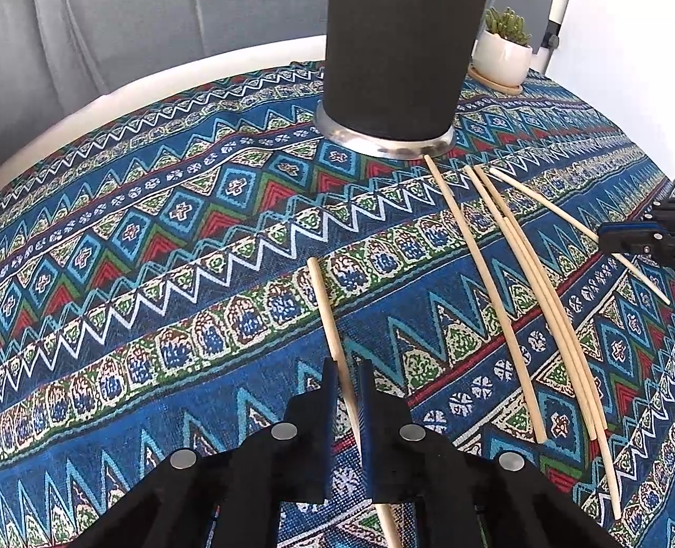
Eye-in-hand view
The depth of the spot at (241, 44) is 352 mm.
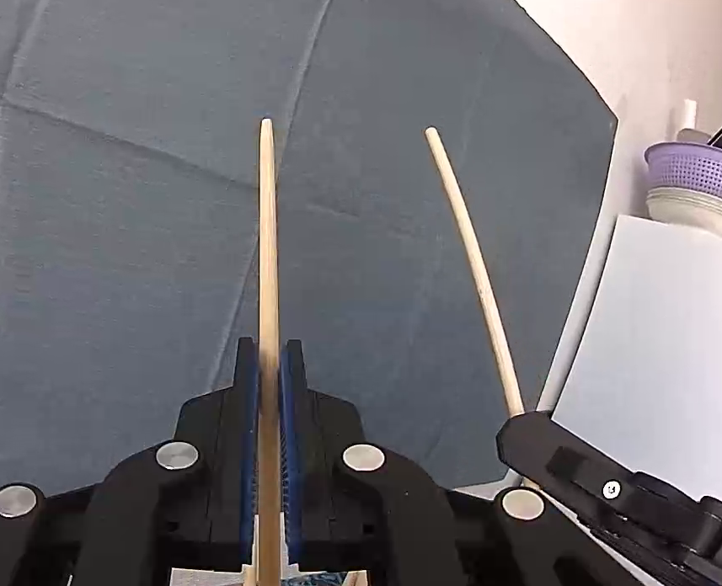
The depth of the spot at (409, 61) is 434 mm.
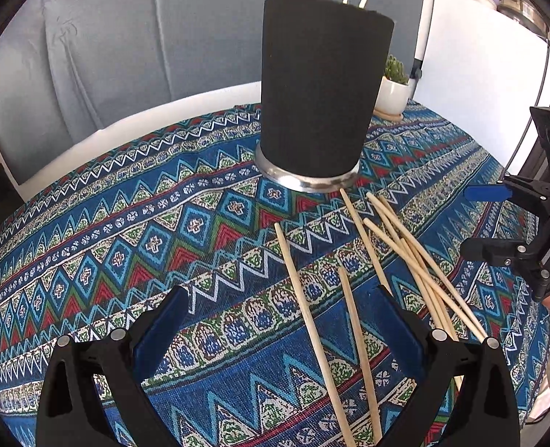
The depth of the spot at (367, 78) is 131 mm.
